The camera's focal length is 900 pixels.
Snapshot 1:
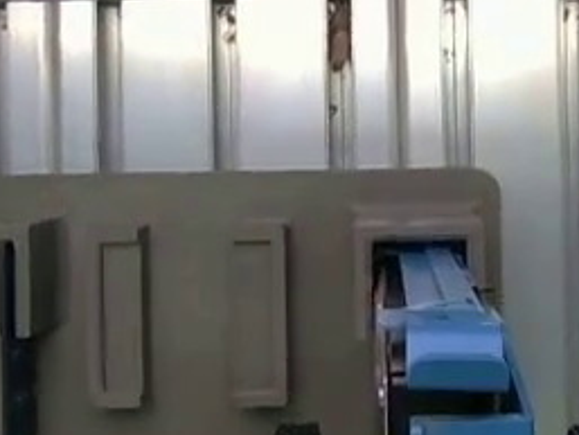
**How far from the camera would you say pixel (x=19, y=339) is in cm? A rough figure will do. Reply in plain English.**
The depth is 30 centimetres.

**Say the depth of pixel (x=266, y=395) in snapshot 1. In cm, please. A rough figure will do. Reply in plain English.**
Around 30 centimetres.

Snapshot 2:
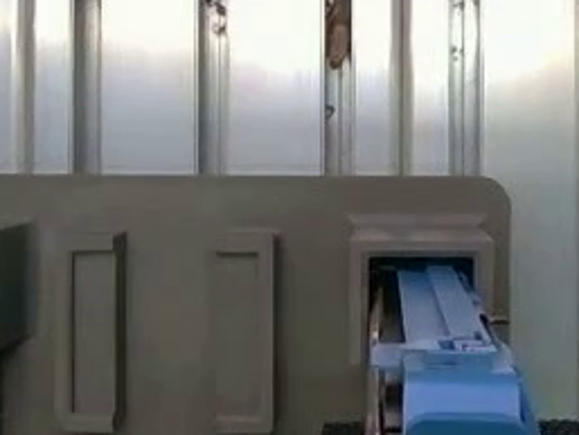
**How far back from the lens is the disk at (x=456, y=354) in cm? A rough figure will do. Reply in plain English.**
The camera is 14 centimetres from the disk at (x=456, y=354).

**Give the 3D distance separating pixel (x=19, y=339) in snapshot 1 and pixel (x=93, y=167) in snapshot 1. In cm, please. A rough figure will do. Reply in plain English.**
Straight line: 6 centimetres.

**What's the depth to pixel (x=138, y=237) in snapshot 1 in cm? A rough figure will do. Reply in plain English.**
Maybe 30 centimetres.

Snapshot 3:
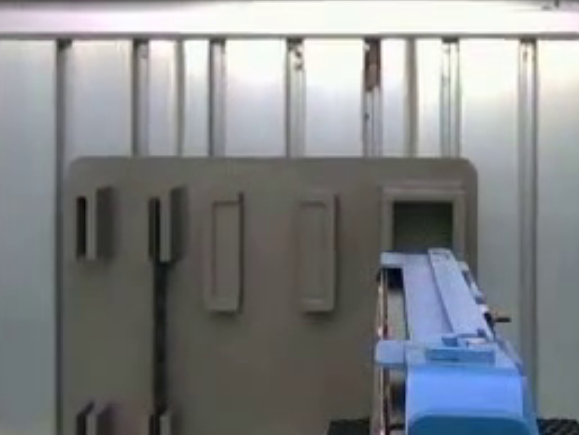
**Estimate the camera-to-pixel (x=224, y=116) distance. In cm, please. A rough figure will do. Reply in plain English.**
46 centimetres from the camera.

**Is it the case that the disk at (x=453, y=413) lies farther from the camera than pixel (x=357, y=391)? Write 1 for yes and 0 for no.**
0

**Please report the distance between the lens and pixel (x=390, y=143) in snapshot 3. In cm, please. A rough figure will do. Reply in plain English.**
It's roughly 45 centimetres from the lens.

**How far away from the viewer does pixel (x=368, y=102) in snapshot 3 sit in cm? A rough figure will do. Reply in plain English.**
That's 45 centimetres.

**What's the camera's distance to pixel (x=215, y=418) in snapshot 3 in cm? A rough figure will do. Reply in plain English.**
47 centimetres from the camera.

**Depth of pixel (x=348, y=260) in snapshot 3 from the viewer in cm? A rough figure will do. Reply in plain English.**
45 centimetres or so.

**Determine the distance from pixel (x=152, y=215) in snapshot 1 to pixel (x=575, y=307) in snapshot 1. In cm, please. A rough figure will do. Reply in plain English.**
Close to 15 centimetres.

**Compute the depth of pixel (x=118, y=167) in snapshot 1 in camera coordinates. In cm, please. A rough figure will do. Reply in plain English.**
Approximately 32 centimetres.

